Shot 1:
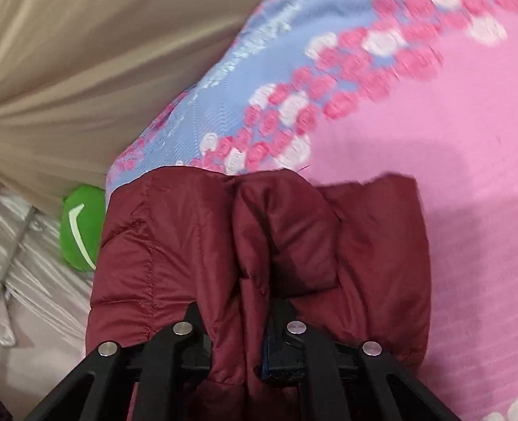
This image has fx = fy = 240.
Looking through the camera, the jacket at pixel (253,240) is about 3.8 inches away.
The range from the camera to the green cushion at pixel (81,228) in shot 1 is 29.3 inches.
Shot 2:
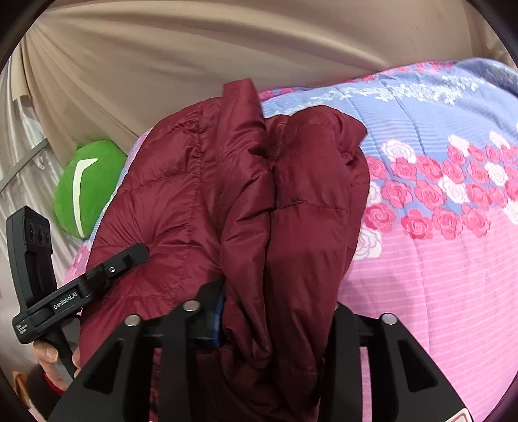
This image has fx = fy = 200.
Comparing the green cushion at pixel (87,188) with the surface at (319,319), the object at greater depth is the green cushion at pixel (87,188).
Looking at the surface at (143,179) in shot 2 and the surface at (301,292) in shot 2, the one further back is the surface at (143,179) in shot 2.
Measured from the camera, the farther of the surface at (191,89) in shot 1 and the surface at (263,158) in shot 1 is the surface at (191,89) in shot 1.
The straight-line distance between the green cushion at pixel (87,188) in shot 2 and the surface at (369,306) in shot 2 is 28.3 inches.
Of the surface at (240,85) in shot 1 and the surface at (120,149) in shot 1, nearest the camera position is the surface at (240,85) in shot 1.
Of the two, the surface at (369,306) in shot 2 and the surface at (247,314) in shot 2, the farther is the surface at (369,306) in shot 2.
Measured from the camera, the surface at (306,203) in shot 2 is 3.5 inches away.
